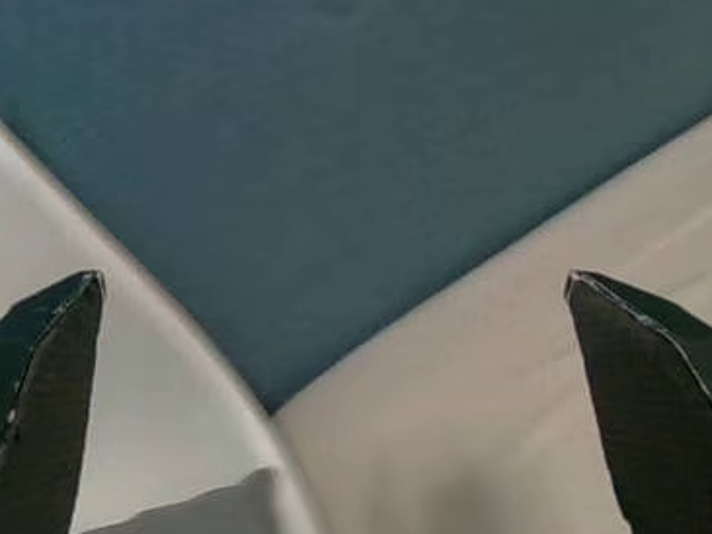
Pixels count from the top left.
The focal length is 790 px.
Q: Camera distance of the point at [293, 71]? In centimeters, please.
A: 48.7 cm.
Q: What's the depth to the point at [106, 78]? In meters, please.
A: 0.433 m.
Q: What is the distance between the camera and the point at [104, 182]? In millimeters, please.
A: 468 mm.
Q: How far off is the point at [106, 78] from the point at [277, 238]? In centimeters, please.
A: 17.3 cm.
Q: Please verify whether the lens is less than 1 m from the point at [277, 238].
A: Yes.
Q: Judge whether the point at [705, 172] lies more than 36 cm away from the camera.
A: Yes.
